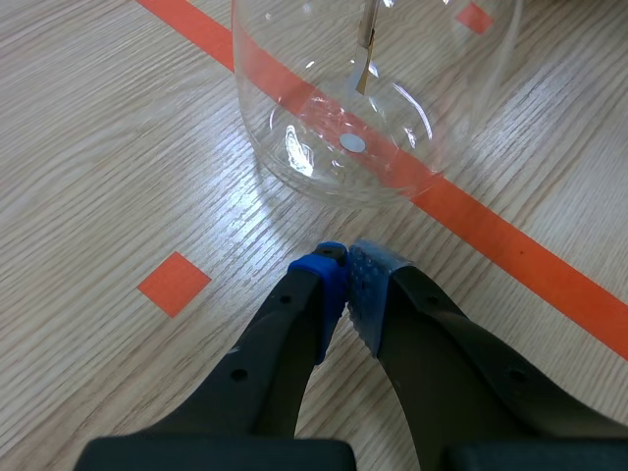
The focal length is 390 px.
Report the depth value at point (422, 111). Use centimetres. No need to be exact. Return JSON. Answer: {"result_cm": 18}
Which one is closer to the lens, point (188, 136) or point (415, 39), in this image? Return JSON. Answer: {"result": "point (188, 136)"}
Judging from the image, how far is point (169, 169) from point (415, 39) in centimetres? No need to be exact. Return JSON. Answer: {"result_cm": 15}
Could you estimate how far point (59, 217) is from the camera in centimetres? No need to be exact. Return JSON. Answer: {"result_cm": 16}
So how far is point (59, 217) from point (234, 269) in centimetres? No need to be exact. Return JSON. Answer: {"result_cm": 8}
